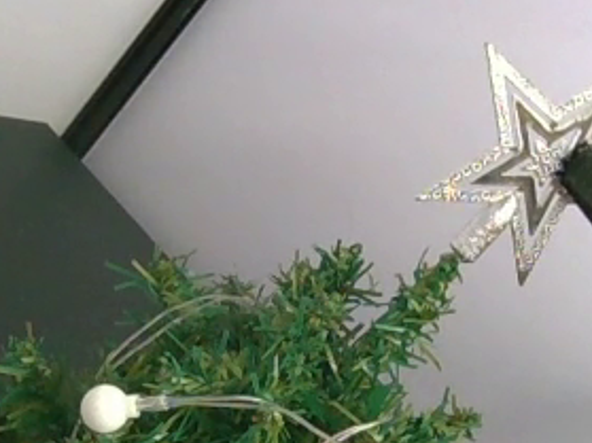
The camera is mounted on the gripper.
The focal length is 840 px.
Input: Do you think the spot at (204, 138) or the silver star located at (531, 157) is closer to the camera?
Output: silver star located at (531, 157)
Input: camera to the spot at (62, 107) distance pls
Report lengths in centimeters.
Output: 102.1
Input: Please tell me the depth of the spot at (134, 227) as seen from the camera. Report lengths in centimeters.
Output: 96.1
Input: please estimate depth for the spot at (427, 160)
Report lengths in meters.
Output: 0.941
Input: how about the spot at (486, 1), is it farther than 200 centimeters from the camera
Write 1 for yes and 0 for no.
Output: 0
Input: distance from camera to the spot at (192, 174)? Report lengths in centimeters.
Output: 103.8
